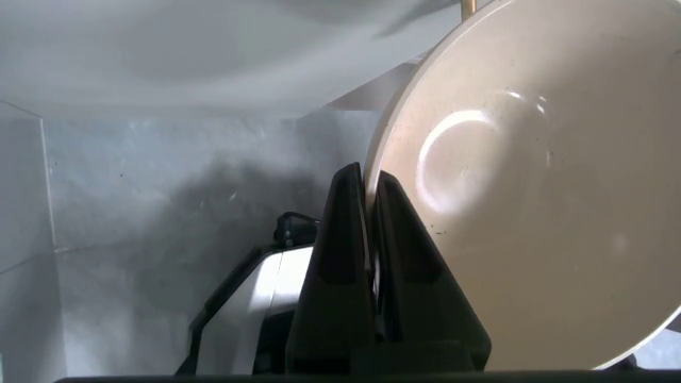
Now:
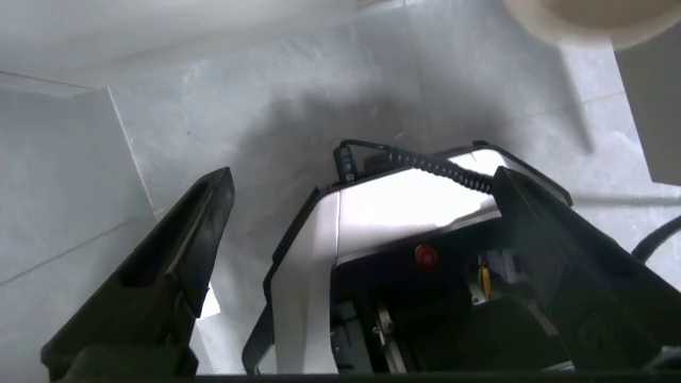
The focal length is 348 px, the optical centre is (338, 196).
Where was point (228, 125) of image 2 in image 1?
[165, 175]
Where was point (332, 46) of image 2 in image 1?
[274, 129]
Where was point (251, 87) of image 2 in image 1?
[196, 147]
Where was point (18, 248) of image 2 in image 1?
out of view
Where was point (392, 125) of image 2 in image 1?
[311, 201]
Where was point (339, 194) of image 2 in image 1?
[281, 255]
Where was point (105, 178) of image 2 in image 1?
[23, 207]
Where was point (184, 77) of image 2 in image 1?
[131, 123]
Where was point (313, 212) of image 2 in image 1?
[257, 268]
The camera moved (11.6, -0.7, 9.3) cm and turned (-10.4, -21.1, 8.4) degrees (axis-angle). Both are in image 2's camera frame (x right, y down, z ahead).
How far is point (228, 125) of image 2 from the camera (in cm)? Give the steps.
Same point in image 1: (165, 175)
Lens distortion: small
With the camera's turn undone = (165, 175) rotated by (10.4, 21.1, -8.4) degrees = (298, 130)
Disparity in x = 298 - 228 = 70 px
Pixels from centre = 298 - 338 = -40 px
Depth = (focal length * move right - pixels from centre * move ahead) / disparity = (348 * 11.6 - (-40) * 9.3) / 70 = (4036.8 - (-372)) / 70 = 4408.8 / 70 = 63.0 cm
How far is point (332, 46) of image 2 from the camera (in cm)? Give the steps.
Same point in image 1: (274, 129)
Lens distortion: small
With the camera's turn undone = (274, 129) rotated by (10.4, 21.1, -8.4) degrees = (389, 61)
Disparity in x = 389 - 332 = 57 px
Pixels from centre = 389 - 338 = 51 px
Depth = (focal length * move right - pixels from centre * move ahead) / disparity = (348 * 11.6 - 51 * 9.3) / 57 = (4036.8 - 474.3) / 57 = 3562.5 / 57 = 62.5 cm
